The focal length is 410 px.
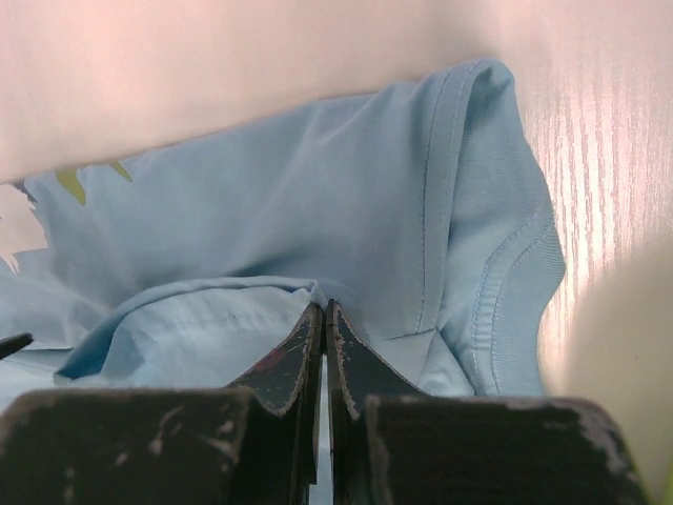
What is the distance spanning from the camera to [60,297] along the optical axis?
9.92 inches

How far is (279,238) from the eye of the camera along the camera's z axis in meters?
0.186

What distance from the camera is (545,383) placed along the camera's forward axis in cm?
17.6

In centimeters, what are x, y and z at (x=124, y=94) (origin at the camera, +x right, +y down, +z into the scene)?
(-10.1, -7.7, 19.5)

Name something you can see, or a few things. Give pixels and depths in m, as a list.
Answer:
- blue shirt (263,221): 0.187 m

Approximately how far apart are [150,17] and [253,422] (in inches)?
7.91

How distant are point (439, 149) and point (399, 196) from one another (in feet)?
0.075

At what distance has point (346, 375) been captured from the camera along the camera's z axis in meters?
0.084

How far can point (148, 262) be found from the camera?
21.7 centimetres

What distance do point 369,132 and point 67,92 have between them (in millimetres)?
159

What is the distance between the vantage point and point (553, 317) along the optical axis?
16.6 cm

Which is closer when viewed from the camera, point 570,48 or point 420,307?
point 570,48

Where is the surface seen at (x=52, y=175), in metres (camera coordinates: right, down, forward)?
(-0.148, -0.042, 0.212)

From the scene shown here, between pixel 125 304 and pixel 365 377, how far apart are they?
18.8 centimetres

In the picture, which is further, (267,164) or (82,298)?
(82,298)

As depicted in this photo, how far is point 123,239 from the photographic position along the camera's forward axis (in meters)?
0.216

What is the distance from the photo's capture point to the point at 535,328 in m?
0.168
